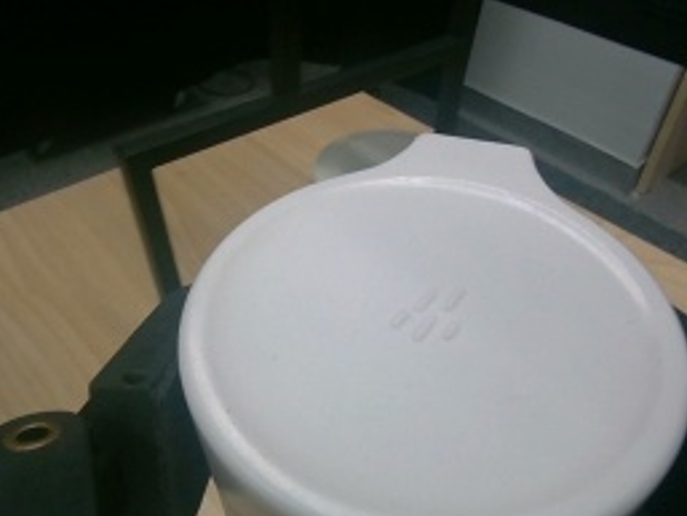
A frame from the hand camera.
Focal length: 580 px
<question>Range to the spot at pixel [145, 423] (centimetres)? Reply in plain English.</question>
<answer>Seen from the camera, the spot at pixel [145, 423] lies at a depth of 6.9 centimetres.</answer>
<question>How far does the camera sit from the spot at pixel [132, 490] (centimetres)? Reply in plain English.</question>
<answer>From the viewpoint of this photo, the spot at pixel [132, 490] is 7.0 centimetres away.</answer>
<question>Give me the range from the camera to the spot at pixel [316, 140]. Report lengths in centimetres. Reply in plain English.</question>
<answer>Relative to the camera, the spot at pixel [316, 140] sits at a depth of 52.9 centimetres.</answer>
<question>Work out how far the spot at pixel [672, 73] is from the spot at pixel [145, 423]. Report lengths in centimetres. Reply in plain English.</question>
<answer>The distance of the spot at pixel [672, 73] from the spot at pixel [145, 423] is about 163.2 centimetres.</answer>
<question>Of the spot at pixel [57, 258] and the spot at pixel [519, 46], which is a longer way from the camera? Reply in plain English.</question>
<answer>Looking at the spot at pixel [57, 258] and the spot at pixel [519, 46], the one further back is the spot at pixel [519, 46].</answer>
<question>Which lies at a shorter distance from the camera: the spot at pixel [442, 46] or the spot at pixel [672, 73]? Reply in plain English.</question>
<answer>Looking at the spot at pixel [442, 46] and the spot at pixel [672, 73], the camera sits closer to the spot at pixel [442, 46].</answer>
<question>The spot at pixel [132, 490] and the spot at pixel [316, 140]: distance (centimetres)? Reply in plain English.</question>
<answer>The 3D distance between the spot at pixel [132, 490] and the spot at pixel [316, 140] comes to 47.8 centimetres.</answer>
